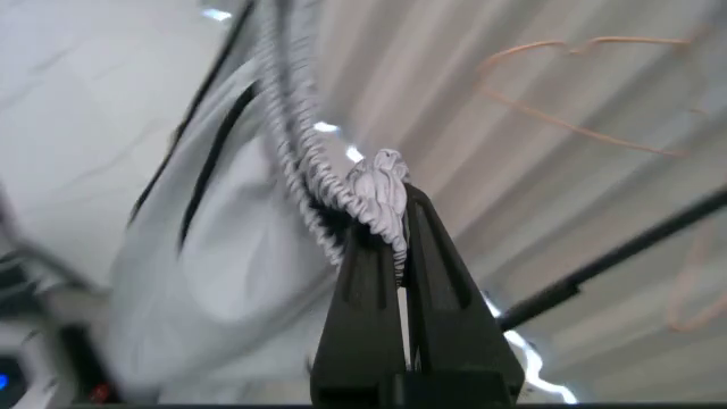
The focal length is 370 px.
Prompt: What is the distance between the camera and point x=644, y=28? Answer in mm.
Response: Around 919 mm.

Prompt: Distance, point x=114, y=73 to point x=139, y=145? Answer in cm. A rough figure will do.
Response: My estimate is 39 cm.

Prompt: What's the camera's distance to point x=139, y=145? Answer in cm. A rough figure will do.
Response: Point x=139, y=145 sits about 126 cm away.

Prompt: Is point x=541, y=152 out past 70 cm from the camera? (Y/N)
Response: Y

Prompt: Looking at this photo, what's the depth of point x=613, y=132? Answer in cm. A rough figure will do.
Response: 104 cm.

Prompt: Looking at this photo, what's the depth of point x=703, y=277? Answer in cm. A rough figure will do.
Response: Looks like 102 cm.

